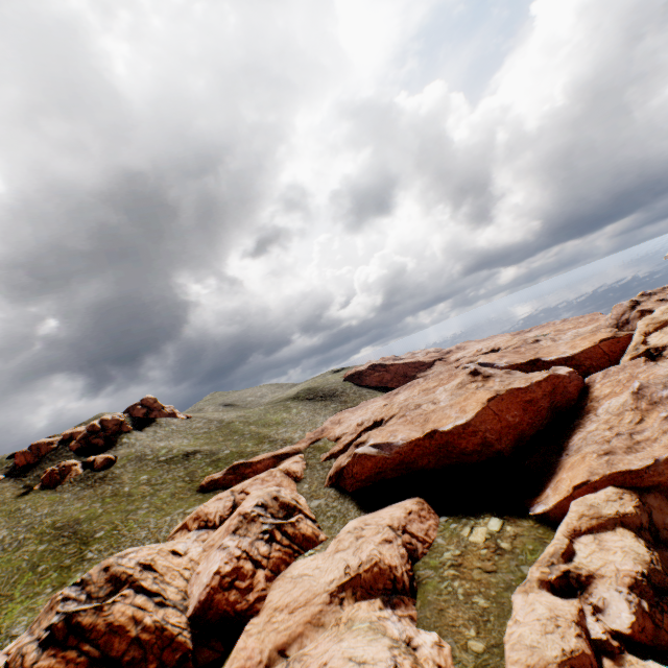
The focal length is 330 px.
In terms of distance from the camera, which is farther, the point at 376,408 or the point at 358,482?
the point at 376,408

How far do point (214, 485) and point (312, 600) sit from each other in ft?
105

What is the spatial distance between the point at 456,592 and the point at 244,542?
20693 millimetres

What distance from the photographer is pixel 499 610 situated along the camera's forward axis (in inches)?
1056

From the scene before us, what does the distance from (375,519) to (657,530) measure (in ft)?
80.8

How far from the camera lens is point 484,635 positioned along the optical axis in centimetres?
2512

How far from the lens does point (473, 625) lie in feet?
85.1

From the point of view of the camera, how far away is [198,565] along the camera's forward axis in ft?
118

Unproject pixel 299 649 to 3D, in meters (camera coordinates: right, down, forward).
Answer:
(-2.69, 24.25, 25.66)

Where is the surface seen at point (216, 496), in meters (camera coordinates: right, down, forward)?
(-17.42, 24.08, 49.56)

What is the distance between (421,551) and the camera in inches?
1337

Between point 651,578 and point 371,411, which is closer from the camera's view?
point 651,578

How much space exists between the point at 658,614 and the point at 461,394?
3578cm

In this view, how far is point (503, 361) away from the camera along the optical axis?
228 ft

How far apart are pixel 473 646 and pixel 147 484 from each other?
54277mm

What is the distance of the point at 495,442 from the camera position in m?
45.2

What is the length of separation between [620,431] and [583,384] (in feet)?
57.8

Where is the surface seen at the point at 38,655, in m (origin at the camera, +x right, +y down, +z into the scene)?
(-22.33, 24.30, 25.20)

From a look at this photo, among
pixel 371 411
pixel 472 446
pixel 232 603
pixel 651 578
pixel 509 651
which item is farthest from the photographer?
pixel 371 411

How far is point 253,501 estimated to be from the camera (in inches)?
1586

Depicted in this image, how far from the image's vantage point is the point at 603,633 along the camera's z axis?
22719mm

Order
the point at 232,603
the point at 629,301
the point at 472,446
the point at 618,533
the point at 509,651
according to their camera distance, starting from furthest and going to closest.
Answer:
the point at 629,301, the point at 472,446, the point at 232,603, the point at 618,533, the point at 509,651
